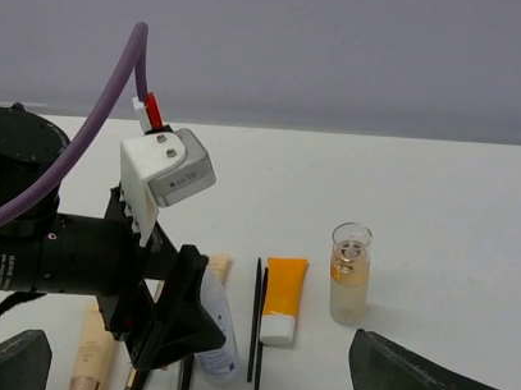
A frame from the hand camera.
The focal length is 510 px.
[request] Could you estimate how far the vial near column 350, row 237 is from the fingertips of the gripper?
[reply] 0.339 meters
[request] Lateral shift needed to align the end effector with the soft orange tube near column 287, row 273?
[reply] 0.099 meters to the right
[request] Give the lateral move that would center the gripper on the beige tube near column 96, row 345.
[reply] 0.106 meters to the left
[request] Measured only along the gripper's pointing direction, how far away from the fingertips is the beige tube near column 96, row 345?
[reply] 0.202 meters
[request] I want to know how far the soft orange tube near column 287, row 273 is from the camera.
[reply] 0.564 meters
